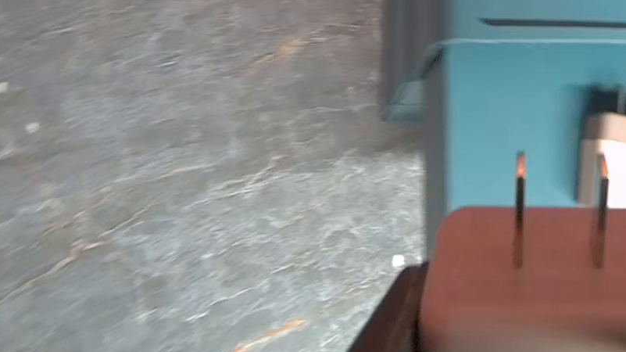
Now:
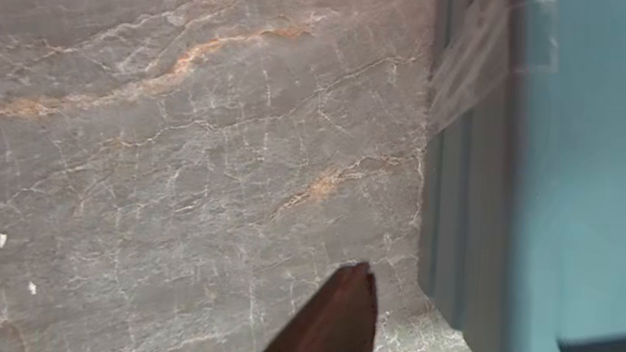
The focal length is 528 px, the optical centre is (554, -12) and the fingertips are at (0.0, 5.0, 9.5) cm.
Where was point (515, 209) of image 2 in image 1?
out of view
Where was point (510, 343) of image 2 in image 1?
[447, 14]
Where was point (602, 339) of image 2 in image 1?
[514, 19]
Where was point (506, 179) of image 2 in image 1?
out of view
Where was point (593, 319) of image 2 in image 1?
[506, 8]
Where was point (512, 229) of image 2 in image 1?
out of view
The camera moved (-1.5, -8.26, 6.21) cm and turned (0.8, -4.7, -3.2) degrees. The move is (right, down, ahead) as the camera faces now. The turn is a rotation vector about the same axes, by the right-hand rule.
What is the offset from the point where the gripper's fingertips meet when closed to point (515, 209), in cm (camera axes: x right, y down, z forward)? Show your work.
In image 1: out of view, so can't triangulate
Depth ≈ 15.7 cm
Right of the camera ≈ -1.2 cm
Down from the camera ≈ 6.2 cm
Offset = (right, down, depth) - fingertips = (-1.2, 6.2, 15.7) - (0.0, 5.0, 9.5) = (-1.2, 1.2, 6.2) cm
Would closing now pinch that exact spot? no
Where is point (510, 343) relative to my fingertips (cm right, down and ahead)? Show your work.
In image 1: (447, 14)
Lens distortion: small
Without the rotation = (447, 14) rotated by (-0.8, 4.7, 3.2) degrees = (490, 16)
Parallax in y = 16 - 343 = -327 px
Pixels from centre = 16 - (-12) = 28 px
Depth = (focal length × move down - pixels from centre × move ahead) / parallax = (528 × (-8.26) - 28 × 6.21) / (-327) = (-4361.28 - 173.88) / (-327) = -4535.16 / (-327) = 13.9 cm
Right of the camera ≈ -1.1 cm
Down from the camera ≈ 8.8 cm
Offset = (right, down, depth) - fingertips = (-1.1, 8.8, 13.9) - (0.0, 5.0, 9.5) = (-1.1, 3.8, 4.4) cm
Would closing now pinch that exact spot? no
